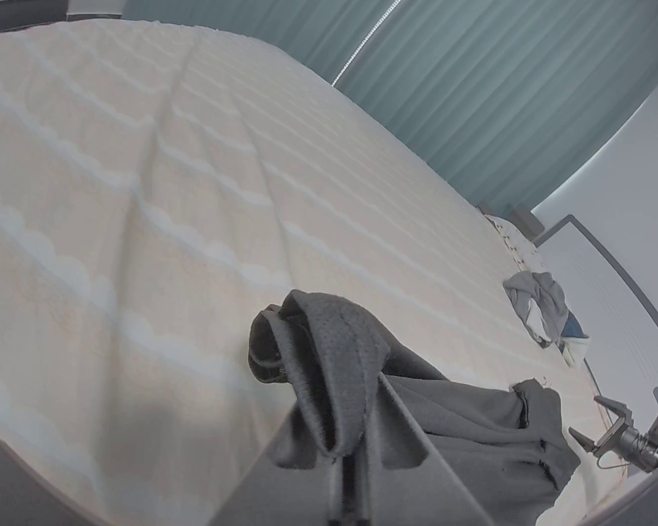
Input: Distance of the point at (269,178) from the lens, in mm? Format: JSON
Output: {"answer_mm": 272}
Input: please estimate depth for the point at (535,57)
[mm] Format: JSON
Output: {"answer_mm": 914}
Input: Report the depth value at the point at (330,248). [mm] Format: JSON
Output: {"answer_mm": 267}
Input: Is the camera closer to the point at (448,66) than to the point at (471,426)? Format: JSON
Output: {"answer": false}
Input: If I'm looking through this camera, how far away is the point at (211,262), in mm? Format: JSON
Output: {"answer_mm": 169}
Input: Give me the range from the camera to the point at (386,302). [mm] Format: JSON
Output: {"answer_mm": 271}
